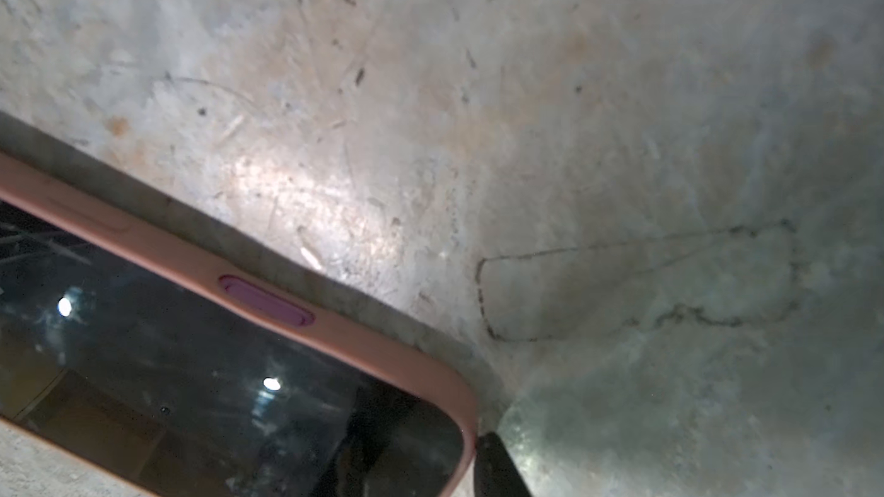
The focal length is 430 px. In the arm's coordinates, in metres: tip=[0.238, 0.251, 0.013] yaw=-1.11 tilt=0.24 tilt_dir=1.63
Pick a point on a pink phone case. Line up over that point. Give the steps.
Pink phone case: at (160, 241)
Going straight down, the gripper lands at: (411, 458)
Offset right in the image ≈ -0.055 m
Offset up in the image ≈ 0.044 m
Image right, in the arm's axes = (cos(yaw), sin(yaw)) = (cos(-1.11), sin(-1.11)) = (0.445, -0.896)
Image up, in the arm's axes = (-sin(yaw), cos(yaw)) = (0.896, 0.445)
Move = offset right * image right + offset up * image up = -0.055 * (0.445, -0.896) + 0.044 * (0.896, 0.445) = (0.015, 0.069) m
Target = tip + move = (0.238, 0.251) + (0.015, 0.069) = (0.253, 0.320) m
Distance to move = sqrt(0.015^2 + 0.069^2) = 0.071 m
Lined up already (within 0.02 m)? 0.071 >= 0.02, so no
